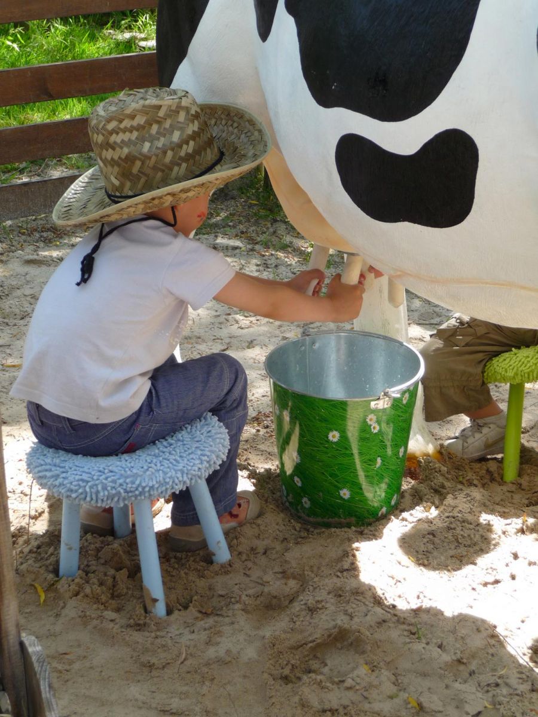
Where along the depth axis is the straw hat, counting from the camera?
Options: 1.85 metres | 0.98 metres
1.85 metres
distance from camera to the white sneaker?
Options: 1.44 metres | 4.01 metres | 6.69 metres | 2.40 metres
2.40 metres
Length of the straight line joining the metal bucket at (343,423) and the child's shoe at (226,520)?
Options: 0.26 metres | 0.14 metres
0.26 metres
